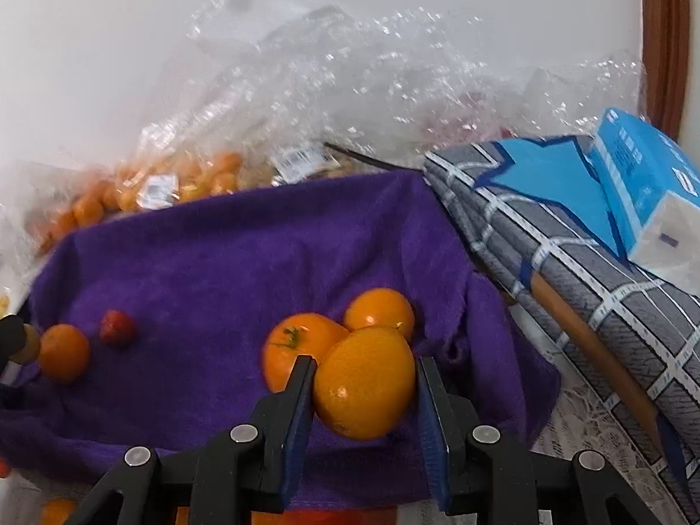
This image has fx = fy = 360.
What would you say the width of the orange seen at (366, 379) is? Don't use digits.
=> three centimetres
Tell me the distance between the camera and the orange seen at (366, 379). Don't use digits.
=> ten centimetres
